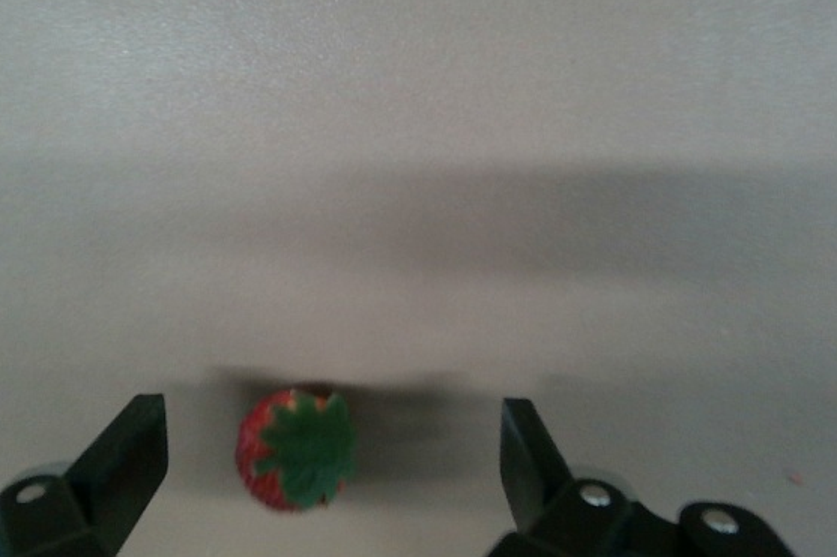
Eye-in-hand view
Give me the depth of the strawberry.
The strawberry sits about 15.5 cm away.

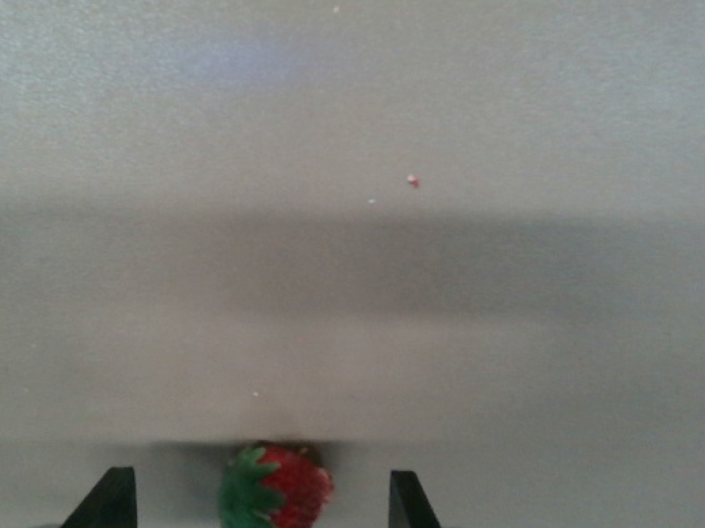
Give me the depth of the strawberry.
The strawberry sits about 15.4 cm away.

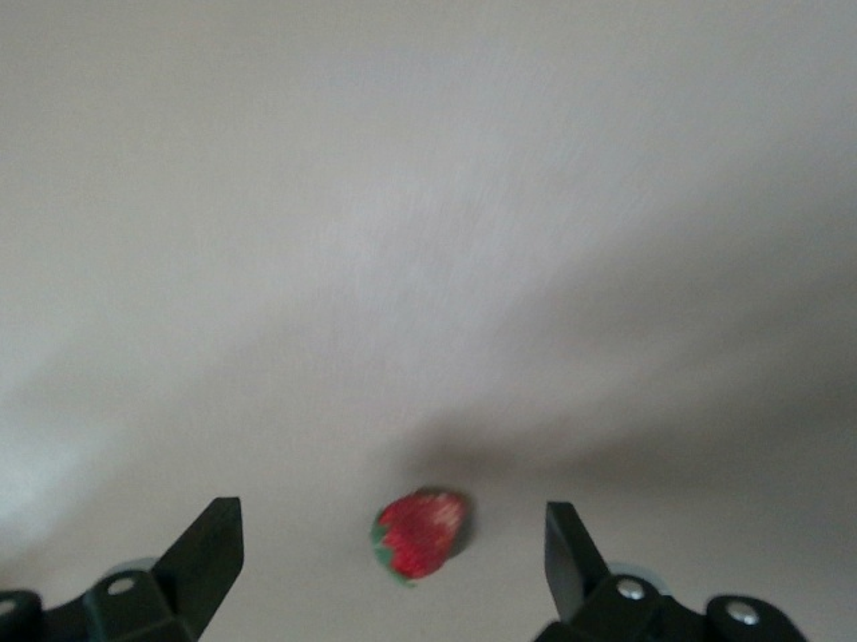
Give me the depth of the small red strawberry.
The small red strawberry sits about 20.0 cm away.

